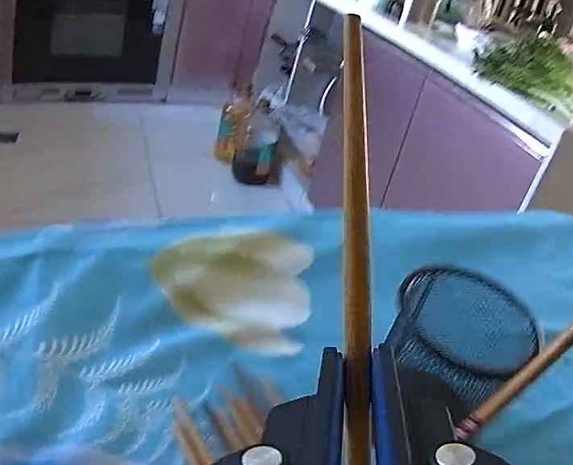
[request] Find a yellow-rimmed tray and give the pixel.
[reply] Not in view
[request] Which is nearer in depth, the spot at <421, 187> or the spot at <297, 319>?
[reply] spot at <297, 319>
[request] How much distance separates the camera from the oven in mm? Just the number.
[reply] 2067
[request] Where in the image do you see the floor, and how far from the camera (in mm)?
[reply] <190, 154>, 2077 mm
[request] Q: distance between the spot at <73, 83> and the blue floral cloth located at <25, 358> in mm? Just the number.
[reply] 2282
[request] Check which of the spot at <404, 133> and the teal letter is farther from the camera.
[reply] Not in this picture
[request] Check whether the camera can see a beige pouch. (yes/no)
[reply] No
